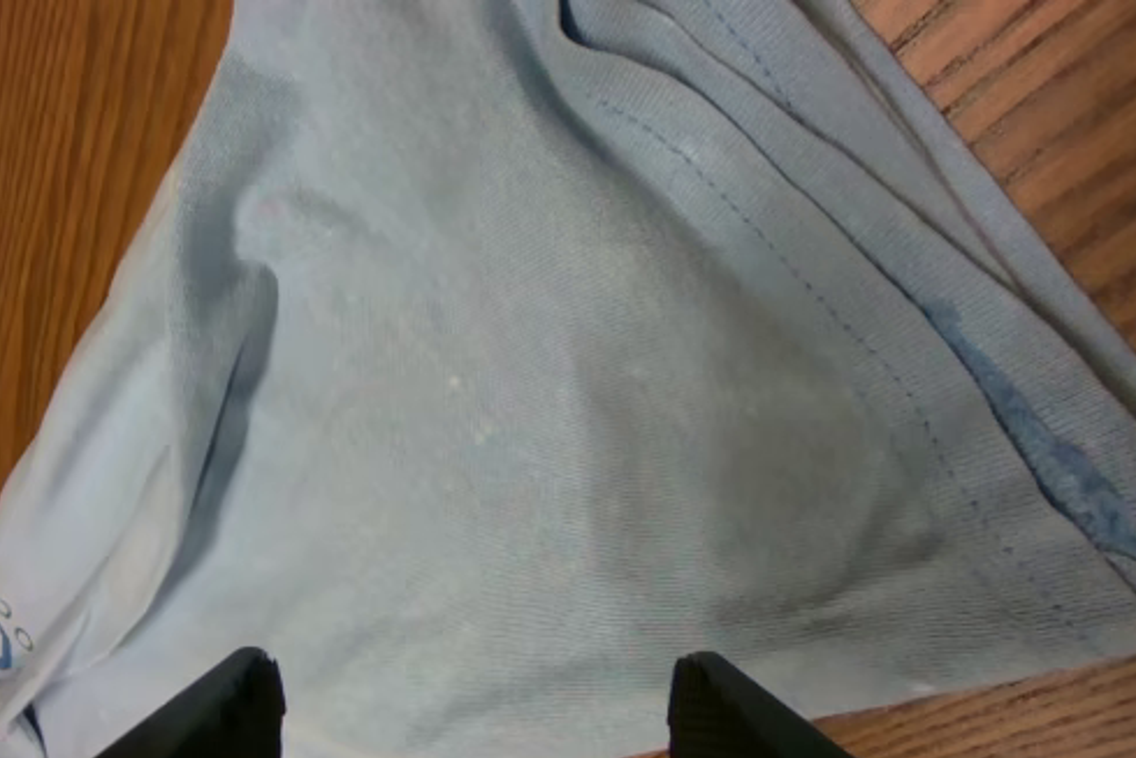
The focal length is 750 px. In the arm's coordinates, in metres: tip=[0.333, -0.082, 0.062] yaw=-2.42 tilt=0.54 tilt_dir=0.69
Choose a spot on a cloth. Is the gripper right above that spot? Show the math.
Cloth: at (601, 369)
Spot straight below the gripper: (659, 467)
Error right in the image ≈ -0.015 m
Error up in the image ≈ 0.018 m
Image right, in the arm's axes = (cos(yaw), sin(yaw)) = (cos(-2.42), sin(-2.42)) = (-0.751, -0.661)
Image up, in the arm's axes = (-sin(yaw), cos(yaw)) = (0.661, -0.751)
Move = error right × image right + error up × image up = -0.015 × (-0.751, -0.661) + 0.018 × (0.661, -0.751) = (0.023, -0.004) m
New position = tip + move = (0.333, -0.082) + (0.023, -0.004) = (0.356, -0.086) m
Length of the move = √(0.023² + (-0.004)²) = 0.023 m
Lined up (within 0.02 m)? 0.023 ≥ 0.02, so no
